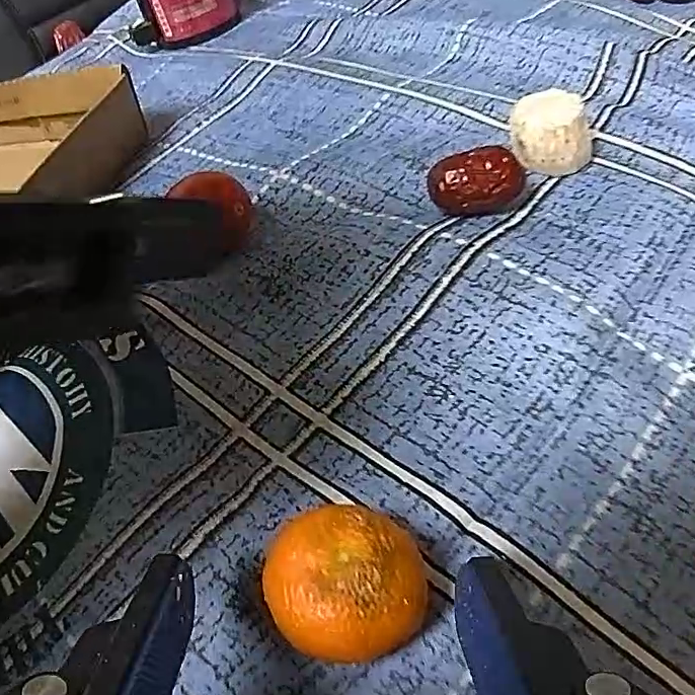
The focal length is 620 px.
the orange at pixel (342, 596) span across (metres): 0.032
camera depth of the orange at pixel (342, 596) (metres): 0.111
